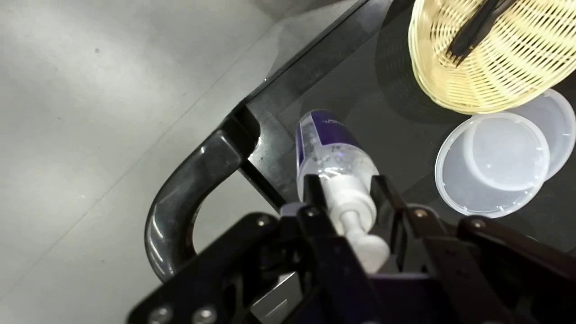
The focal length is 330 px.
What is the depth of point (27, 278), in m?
1.316
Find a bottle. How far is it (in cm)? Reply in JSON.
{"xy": [330, 155], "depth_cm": 18.5}
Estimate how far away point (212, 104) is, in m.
1.132
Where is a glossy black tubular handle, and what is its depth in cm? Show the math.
Location: (225, 150)
Edges: (152, 268), (241, 106)
Size in pixels = √((241 − 152)² + (268 − 106)²) = 185 px
Actual size ≈ 17.3 cm
Distance from the camera = focal length × actual size ÷ size in pixels = 330 × 17.3 ÷ 185 = 30.9 cm
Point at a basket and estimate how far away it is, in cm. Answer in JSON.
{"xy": [520, 61], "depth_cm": 31.8}
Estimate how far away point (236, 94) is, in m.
1.122
